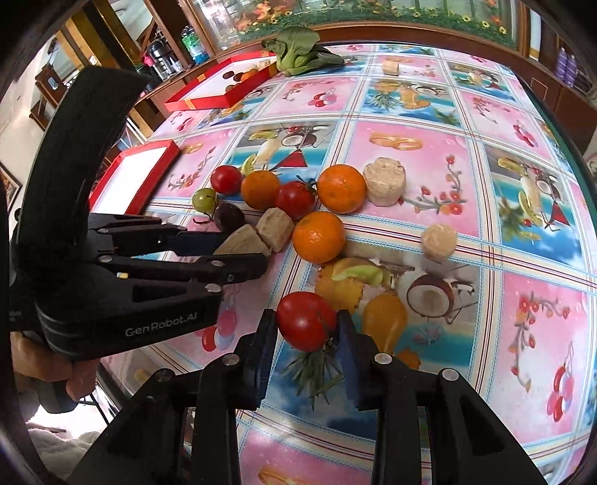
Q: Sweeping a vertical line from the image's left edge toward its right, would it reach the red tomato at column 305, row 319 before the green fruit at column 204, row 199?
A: No.
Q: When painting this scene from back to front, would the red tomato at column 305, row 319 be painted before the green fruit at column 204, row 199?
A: No.
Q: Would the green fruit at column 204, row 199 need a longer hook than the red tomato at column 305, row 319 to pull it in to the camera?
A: Yes.
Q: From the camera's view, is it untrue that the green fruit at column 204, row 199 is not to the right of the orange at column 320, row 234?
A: No.
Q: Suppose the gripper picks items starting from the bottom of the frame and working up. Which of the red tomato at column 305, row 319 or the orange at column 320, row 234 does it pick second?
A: The orange.
